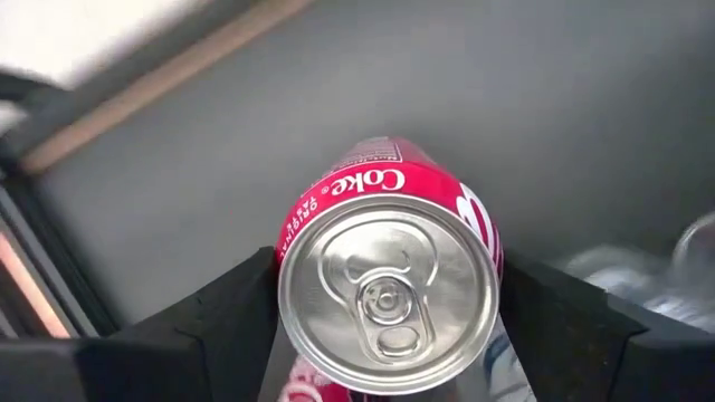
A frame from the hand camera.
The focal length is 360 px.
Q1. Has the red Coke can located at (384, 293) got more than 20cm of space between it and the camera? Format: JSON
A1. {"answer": false}

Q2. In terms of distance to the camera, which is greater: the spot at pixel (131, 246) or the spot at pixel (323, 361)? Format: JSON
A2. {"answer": "spot at pixel (131, 246)"}

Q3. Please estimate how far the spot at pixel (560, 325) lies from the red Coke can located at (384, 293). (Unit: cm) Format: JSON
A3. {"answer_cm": 3.8}

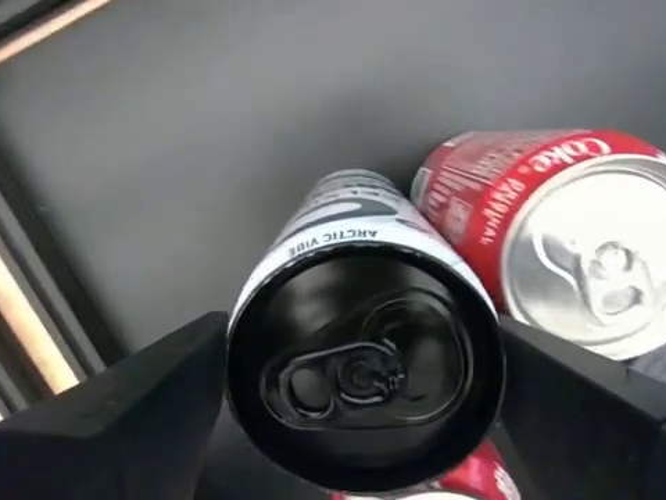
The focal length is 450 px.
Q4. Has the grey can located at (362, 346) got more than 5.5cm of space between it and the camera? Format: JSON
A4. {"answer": true}

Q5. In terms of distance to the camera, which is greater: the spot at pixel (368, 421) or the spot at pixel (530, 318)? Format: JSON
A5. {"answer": "spot at pixel (530, 318)"}

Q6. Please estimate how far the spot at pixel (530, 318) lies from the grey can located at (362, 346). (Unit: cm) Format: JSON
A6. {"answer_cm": 5.5}

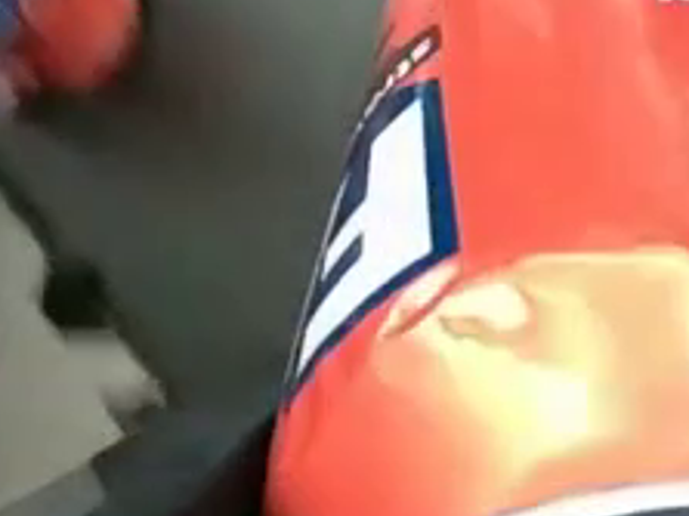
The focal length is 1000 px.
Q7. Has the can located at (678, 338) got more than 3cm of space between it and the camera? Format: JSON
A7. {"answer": true}

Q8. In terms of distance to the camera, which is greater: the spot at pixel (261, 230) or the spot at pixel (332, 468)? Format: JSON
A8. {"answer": "spot at pixel (261, 230)"}

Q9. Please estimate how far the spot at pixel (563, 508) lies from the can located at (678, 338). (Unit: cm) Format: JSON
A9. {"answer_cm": 1.5}

